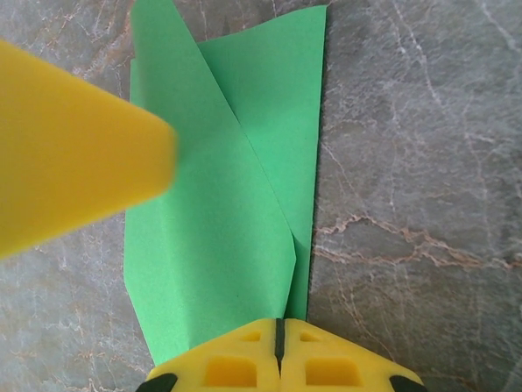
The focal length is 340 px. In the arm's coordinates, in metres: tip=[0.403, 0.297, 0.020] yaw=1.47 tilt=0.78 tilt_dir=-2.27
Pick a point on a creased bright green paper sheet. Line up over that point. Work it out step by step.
Creased bright green paper sheet: pixel (216, 250)
Going straight down, the gripper lands at: (290, 333)
Gap right in the image ≈ -0.025 m
Gap up in the image ≈ 0.021 m
Image right, in the arm's axes = (cos(yaw), sin(yaw)) = (cos(1.47), sin(1.47)) = (0.101, 0.995)
Image up, in the arm's axes = (-sin(yaw), cos(yaw)) = (-0.995, 0.101)
Move = gap right * image right + gap up * image up = -0.025 * (0.101, 0.995) + 0.021 * (-0.995, 0.101) = (-0.023, -0.023) m
New position = tip + move = (0.403, 0.297) + (-0.023, -0.023) = (0.380, 0.274) m
Distance to move = sqrt((-0.023)^2 + (-0.023)^2) = 0.033 m
Lined up before the move (within 0.02 m)? 0.033 >= 0.02, so no
